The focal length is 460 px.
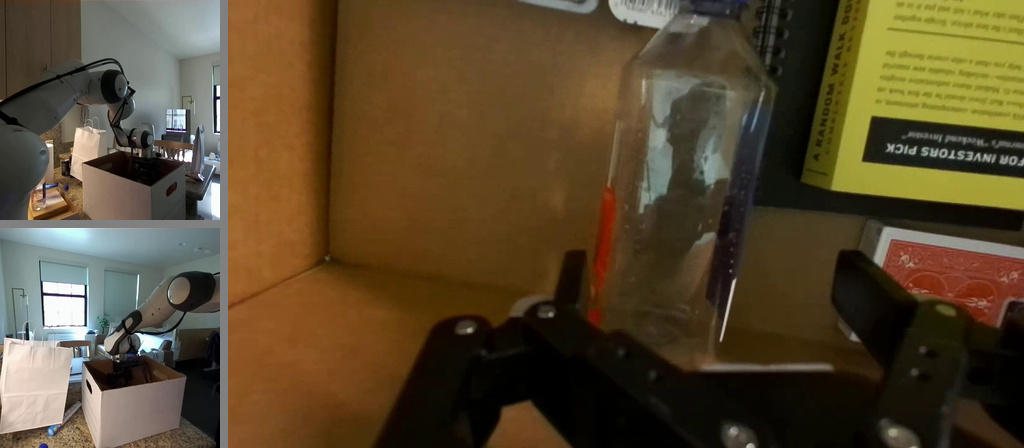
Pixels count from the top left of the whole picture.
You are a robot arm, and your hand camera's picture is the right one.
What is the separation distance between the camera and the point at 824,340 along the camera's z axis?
263mm

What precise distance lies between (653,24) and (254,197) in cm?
18.6

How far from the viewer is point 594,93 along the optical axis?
23.0 centimetres

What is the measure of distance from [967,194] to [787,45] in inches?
4.11

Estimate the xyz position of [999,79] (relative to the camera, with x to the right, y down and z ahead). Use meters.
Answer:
(0.155, -0.061, 0.192)

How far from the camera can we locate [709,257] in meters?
0.199

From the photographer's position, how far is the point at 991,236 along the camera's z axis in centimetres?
23.7

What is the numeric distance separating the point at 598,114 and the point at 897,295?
158 millimetres

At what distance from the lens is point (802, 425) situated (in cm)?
8.2

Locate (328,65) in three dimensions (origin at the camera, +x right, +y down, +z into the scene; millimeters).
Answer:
(-148, -79, 224)

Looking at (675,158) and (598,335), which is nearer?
(598,335)

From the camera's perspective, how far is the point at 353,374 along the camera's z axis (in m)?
0.163

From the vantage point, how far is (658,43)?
0.184 metres

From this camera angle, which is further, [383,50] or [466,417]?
[383,50]

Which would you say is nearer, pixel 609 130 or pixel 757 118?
pixel 757 118

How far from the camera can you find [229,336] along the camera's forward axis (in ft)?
0.554

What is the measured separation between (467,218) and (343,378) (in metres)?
0.103

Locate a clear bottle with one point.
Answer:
(685, 205)
